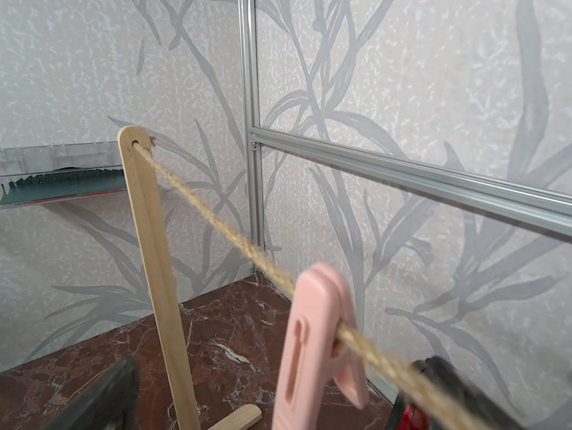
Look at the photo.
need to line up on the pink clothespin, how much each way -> Getting the TCP in line with the pink clothespin takes 1.0 centimetres to the right and 1.8 centimetres up.
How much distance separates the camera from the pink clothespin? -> The range from the camera to the pink clothespin is 7.8 centimetres.
